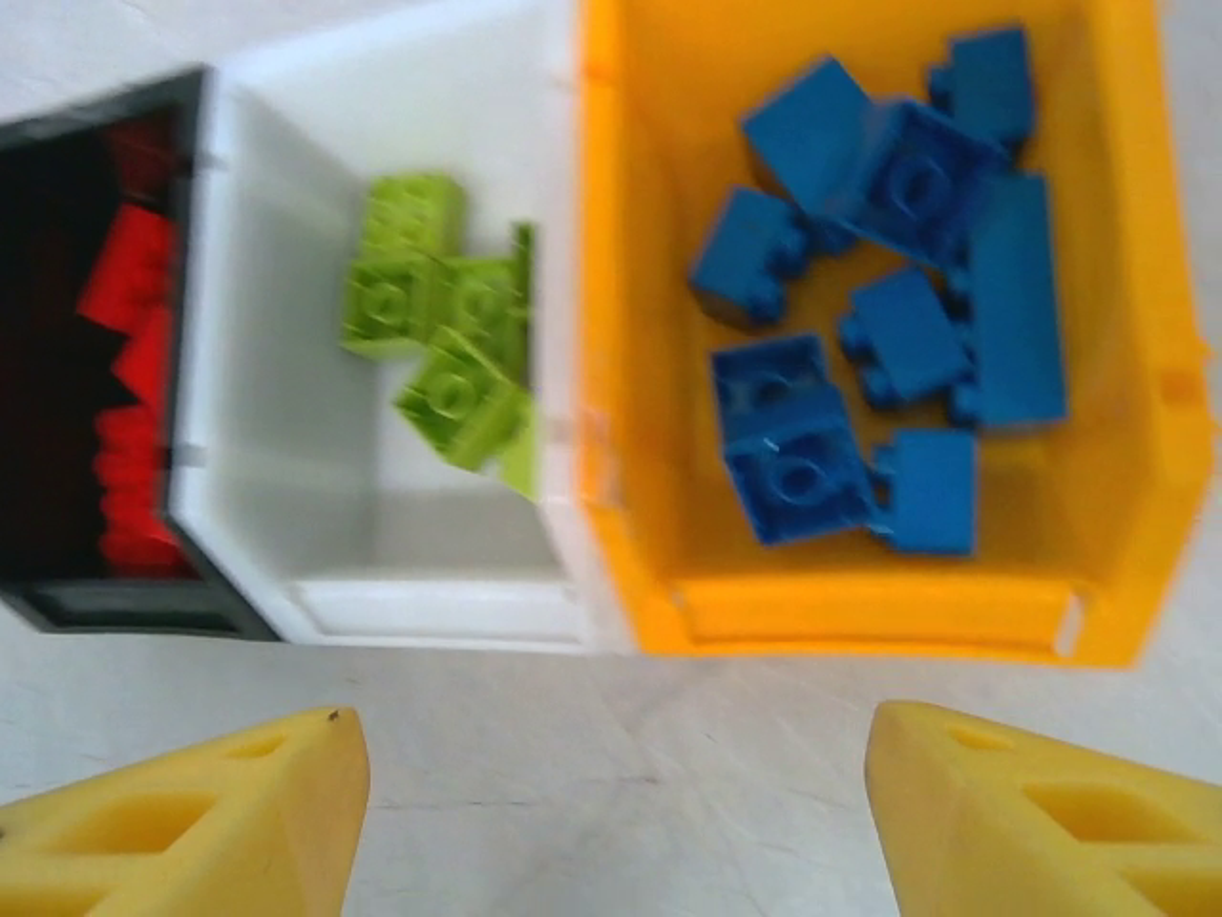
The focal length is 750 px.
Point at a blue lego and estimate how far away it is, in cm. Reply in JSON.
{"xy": [898, 325], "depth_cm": 19.5}
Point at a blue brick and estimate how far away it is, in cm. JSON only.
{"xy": [760, 243], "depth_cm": 20.9}
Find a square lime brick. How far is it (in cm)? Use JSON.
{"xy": [464, 405], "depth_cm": 23.3}
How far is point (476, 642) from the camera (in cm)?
22.4
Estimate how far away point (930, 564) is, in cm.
18.7
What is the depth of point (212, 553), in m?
0.219
